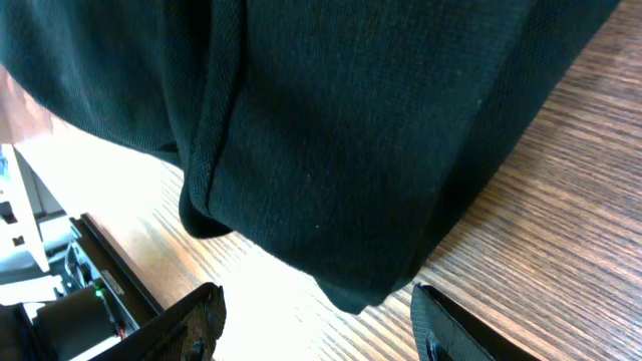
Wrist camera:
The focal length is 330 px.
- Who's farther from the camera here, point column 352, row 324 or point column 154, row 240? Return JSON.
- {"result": "point column 154, row 240"}
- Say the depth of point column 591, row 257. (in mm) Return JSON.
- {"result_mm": 88}
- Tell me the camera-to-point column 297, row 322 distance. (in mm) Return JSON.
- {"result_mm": 185}
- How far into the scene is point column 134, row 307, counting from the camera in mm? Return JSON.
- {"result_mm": 329}
